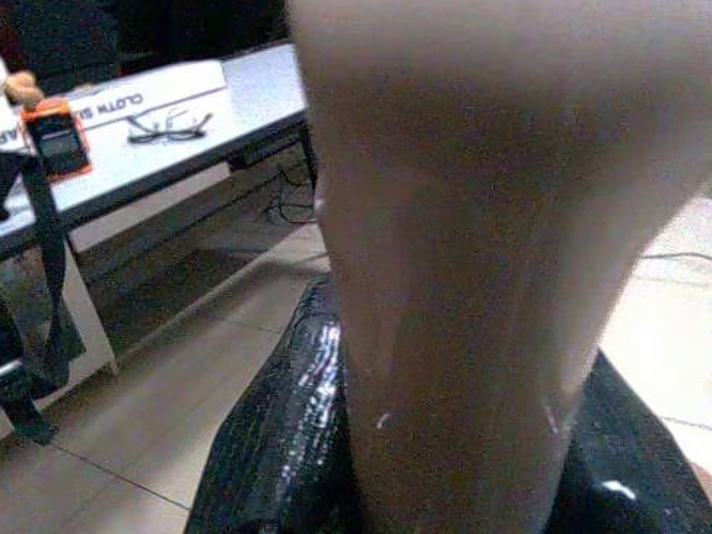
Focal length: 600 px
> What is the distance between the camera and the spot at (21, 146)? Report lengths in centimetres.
63.2cm
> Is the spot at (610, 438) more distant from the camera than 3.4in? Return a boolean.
false
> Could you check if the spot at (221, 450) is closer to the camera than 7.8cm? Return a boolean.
true
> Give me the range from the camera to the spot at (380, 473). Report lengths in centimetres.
5.7cm
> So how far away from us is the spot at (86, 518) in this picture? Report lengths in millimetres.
994mm
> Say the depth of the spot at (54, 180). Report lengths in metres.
0.668m
